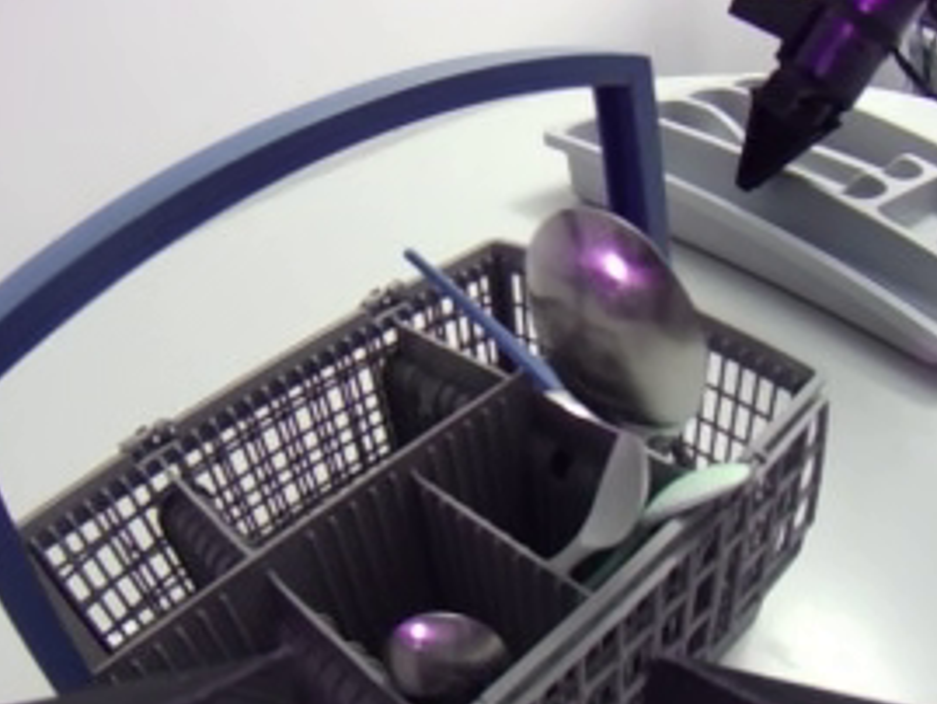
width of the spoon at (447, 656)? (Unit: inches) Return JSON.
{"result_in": 1.0}
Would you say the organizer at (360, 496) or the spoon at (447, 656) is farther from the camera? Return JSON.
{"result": "organizer"}
